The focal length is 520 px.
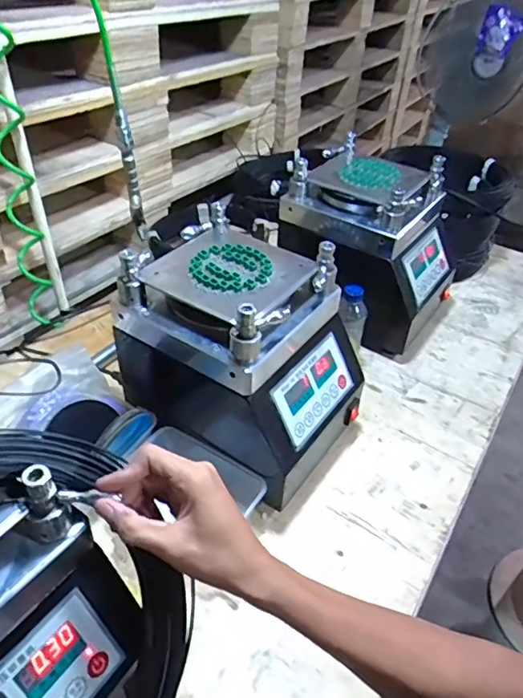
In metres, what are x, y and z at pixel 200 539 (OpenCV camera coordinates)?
(-0.045, 0.139, 0.383)

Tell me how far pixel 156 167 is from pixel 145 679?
1.053m

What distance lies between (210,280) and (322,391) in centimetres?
21.4

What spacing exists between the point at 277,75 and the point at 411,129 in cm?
135.4

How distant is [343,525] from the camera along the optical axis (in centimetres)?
70.8

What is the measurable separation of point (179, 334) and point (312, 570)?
0.339 m

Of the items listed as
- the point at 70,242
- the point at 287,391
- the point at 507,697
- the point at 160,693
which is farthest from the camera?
the point at 70,242

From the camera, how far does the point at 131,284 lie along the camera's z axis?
2.108ft

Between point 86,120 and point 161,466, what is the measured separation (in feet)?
2.938

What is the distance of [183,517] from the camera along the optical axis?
38.7 cm

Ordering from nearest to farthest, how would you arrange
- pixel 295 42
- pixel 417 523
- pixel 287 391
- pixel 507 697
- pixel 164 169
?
1. pixel 507 697
2. pixel 287 391
3. pixel 417 523
4. pixel 164 169
5. pixel 295 42

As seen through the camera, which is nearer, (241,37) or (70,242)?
(70,242)

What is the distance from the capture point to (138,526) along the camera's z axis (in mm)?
379

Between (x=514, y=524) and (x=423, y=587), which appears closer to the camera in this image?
(x=423, y=587)

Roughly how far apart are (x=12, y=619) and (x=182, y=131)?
108.4 cm

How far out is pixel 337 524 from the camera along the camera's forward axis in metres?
0.709

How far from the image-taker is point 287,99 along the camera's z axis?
1499 millimetres

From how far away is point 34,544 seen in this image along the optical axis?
15.97 inches

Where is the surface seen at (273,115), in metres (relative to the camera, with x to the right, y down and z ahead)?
(0.033, -0.654, 1.474)

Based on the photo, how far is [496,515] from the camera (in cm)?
159.3

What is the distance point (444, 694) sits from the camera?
37.9 centimetres

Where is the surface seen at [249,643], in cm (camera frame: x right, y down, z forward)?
(-1.3, 32.7, 58.4)

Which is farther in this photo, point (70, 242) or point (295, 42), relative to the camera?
point (295, 42)
